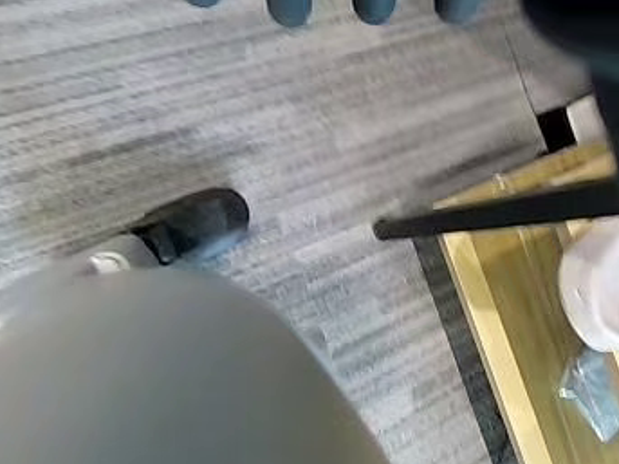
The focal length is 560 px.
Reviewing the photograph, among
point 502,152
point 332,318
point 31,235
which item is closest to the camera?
point 31,235

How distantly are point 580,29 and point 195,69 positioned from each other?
558 millimetres

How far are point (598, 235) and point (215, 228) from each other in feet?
1.122

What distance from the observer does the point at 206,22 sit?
583mm

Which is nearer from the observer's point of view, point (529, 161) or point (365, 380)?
point (365, 380)

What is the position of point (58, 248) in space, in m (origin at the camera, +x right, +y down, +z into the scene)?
(-0.228, 0.014, 0.536)

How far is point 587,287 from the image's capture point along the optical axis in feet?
1.142

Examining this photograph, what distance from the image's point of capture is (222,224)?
0.559 m

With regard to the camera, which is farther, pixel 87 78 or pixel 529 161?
pixel 529 161

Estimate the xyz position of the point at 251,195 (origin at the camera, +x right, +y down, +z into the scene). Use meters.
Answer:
(-0.059, -0.038, 0.590)

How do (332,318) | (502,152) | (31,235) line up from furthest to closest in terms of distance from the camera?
(502,152), (332,318), (31,235)

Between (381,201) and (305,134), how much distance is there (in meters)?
0.115

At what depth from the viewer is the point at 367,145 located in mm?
633

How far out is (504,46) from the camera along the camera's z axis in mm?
705

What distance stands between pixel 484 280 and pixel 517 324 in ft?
0.196

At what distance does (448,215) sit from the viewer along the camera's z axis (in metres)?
0.469

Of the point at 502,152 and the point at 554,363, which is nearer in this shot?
the point at 554,363

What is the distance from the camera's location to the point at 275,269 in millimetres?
594

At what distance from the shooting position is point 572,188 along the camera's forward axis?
0.328 m

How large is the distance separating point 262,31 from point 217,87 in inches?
3.22

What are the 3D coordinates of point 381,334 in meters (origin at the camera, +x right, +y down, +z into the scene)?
(0.081, 0.114, 0.629)

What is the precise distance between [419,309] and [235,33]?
14.41 inches

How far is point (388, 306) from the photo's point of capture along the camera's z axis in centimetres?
63.2
